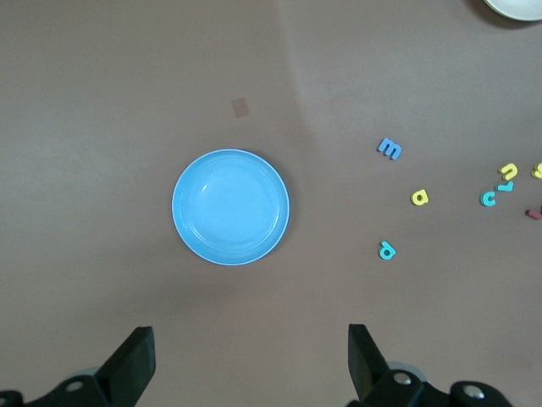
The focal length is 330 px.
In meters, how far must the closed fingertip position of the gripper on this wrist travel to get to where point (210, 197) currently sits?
0.427

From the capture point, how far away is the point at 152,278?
59.8 centimetres

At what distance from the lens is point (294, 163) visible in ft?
1.857

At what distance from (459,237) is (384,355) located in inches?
10.17

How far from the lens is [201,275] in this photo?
1.955ft

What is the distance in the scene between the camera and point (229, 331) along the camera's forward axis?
611 mm

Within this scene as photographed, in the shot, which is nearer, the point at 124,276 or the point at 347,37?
the point at 347,37

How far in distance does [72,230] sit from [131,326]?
208 millimetres

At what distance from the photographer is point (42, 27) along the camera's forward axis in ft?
1.758

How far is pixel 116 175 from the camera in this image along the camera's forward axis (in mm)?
571

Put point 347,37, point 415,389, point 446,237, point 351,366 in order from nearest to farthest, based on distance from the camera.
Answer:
point 415,389 → point 351,366 → point 347,37 → point 446,237

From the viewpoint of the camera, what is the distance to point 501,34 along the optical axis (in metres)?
0.533

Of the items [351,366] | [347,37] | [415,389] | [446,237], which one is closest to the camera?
[415,389]

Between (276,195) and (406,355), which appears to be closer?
(276,195)

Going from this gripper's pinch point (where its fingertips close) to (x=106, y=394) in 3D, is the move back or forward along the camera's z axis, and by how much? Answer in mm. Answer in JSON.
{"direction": "back", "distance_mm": 56}

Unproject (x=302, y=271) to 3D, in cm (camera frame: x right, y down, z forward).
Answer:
(5.2, 11.6, 59.3)

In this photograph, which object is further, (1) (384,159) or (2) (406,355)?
(2) (406,355)

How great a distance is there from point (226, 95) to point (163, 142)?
0.134 metres

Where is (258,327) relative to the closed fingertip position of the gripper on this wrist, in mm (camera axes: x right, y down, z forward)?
(-17, 162, 445)

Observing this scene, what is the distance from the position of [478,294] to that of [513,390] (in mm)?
208

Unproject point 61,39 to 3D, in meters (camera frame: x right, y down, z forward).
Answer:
(-0.351, -0.277, 0.538)

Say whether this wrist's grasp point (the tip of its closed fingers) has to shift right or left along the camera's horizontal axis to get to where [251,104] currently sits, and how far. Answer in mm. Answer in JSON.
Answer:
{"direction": "left", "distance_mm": 28}

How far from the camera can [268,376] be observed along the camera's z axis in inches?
24.55

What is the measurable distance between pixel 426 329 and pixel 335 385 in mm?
202

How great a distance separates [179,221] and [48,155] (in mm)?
258

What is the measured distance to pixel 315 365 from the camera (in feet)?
2.032

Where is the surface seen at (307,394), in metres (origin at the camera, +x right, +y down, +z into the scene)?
(0.066, 0.361, 0.629)
